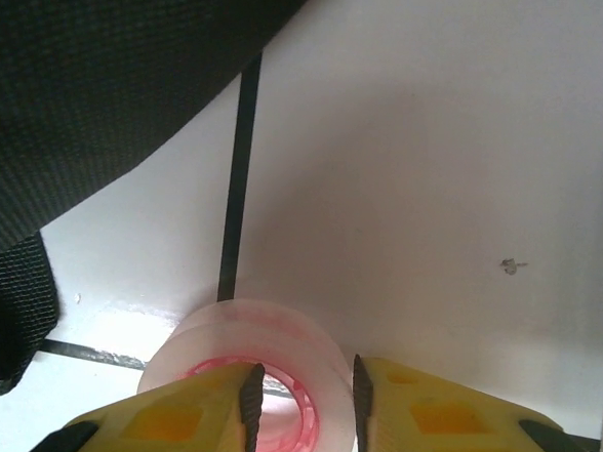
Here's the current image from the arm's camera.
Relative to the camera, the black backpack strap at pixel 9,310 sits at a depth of 0.101 metres.
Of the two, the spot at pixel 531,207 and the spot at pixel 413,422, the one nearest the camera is the spot at pixel 413,422.
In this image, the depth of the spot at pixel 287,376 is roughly 0.089 metres.
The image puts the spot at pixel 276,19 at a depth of 0.080 metres.
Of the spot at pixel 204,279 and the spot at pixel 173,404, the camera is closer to the spot at pixel 173,404.
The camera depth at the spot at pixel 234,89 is 0.087 metres.
